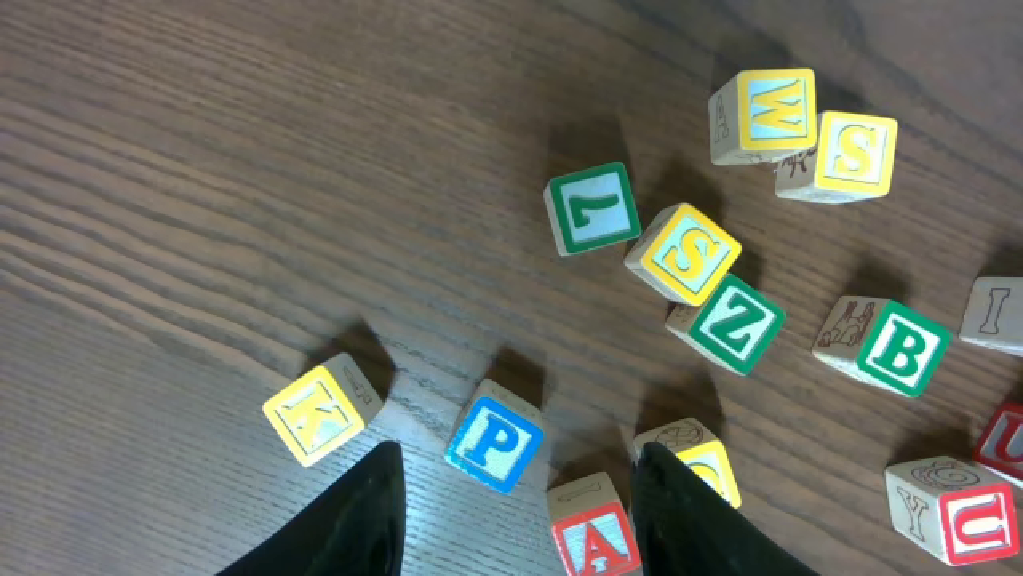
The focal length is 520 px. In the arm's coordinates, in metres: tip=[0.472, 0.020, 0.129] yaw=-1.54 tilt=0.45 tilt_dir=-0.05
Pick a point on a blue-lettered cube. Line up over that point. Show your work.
Blue-lettered cube: pixel (499, 426)
Where the gripper would land: (501, 361)
Error right in the image ≈ -0.001 m
Error up in the image ≈ -0.021 m
Image right, in the arm's axes = (cos(yaw), sin(yaw)) = (cos(-1.54), sin(-1.54)) = (0.031, -1.000)
Image up, in the arm's axes = (-sin(yaw), cos(yaw)) = (1.000, 0.031)
Move = error right × image right + error up × image up = -0.001 × (0.031, -1.000) + (-0.021) × (1.000, 0.031) = (-0.021, 0.000) m
Goal = tip + move = (0.472, 0.020) + (-0.021, 0.000) = (0.451, 0.020) m
Length of the move = √((-0.021)² + 0.000²) = 0.021 m
Lined up to begin with (within 0.02 m)? 0.021 ≥ 0.02, so no
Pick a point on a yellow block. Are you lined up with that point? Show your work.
Yellow block: pixel (310, 413)
Where the gripper would land: (501, 361)
Error right in the image ≈ -0.074 m
Error up in the image ≈ -0.017 m
Image right, in the arm's axes = (cos(yaw), sin(yaw)) = (cos(-1.54), sin(-1.54)) = (0.031, -1.000)
Image up, in the arm's axes = (-sin(yaw), cos(yaw)) = (1.000, 0.031)
Move = error right × image right + error up × image up = -0.074 × (0.031, -1.000) + (-0.017) × (1.000, 0.031) = (-0.019, 0.073) m
Goal = tip + move = (0.472, 0.020) + (-0.019, 0.073) = (0.453, 0.093) m
Length of the move = √((-0.019)² + 0.073²) = 0.075 m
Lined up (within 0.02 m)? 0.075 ≥ 0.02, so no
